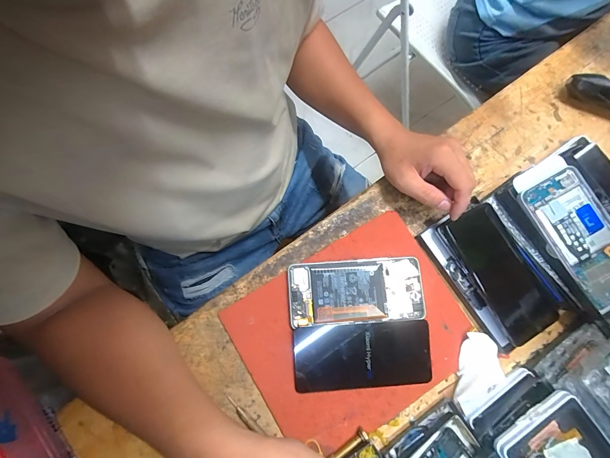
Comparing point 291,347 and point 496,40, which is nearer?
point 291,347

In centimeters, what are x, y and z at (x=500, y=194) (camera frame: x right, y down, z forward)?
(24.7, -4.3, 38.2)

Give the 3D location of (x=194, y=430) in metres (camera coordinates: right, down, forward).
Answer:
(-0.087, 0.158, 0.236)

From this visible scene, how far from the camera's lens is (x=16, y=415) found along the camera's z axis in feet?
1.085

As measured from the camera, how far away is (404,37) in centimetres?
75.1

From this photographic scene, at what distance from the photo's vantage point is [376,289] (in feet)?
1.174

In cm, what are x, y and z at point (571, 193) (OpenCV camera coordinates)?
(31.5, -4.2, 35.7)

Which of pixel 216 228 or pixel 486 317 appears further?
pixel 216 228

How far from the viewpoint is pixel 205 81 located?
0.265 meters

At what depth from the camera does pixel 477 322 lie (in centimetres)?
36.4

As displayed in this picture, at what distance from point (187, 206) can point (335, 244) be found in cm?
18.4

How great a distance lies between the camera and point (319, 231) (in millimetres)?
380

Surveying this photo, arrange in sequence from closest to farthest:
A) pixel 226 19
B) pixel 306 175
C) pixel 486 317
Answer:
1. pixel 226 19
2. pixel 486 317
3. pixel 306 175

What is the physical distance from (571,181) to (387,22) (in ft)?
2.069

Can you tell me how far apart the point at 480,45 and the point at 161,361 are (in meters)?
0.840

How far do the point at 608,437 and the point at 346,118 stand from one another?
0.455 m

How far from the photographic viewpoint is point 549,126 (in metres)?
0.438

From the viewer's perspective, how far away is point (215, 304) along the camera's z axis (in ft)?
1.152

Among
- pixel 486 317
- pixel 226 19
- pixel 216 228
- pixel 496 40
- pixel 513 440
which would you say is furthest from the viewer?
pixel 496 40

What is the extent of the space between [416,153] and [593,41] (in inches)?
16.03

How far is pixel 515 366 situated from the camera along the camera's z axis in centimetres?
36.4

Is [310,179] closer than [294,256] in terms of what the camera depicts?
No

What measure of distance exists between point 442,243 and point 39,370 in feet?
1.744
